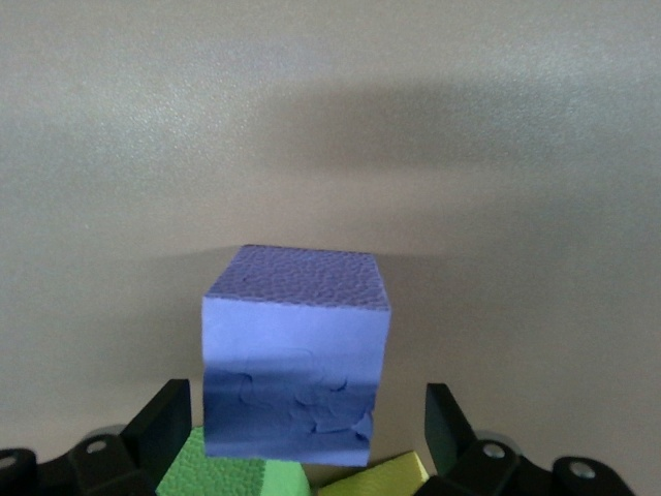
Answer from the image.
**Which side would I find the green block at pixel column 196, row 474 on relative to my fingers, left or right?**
left

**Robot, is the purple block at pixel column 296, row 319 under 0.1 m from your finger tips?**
yep

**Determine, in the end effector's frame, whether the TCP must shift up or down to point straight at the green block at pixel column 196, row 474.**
down

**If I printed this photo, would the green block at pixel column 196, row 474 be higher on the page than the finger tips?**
nope

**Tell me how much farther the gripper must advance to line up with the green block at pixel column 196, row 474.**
1.4 cm

